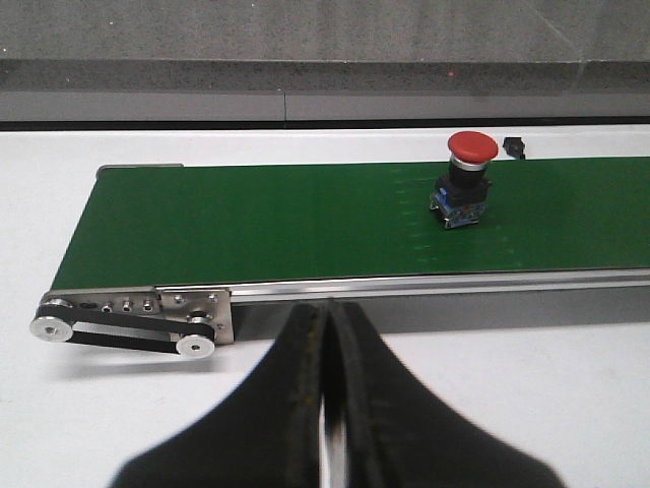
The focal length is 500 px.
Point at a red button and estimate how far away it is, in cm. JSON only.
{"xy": [470, 146], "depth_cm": 38.0}
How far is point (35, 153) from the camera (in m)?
0.602
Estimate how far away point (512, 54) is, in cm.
62.1
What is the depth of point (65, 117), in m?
0.639
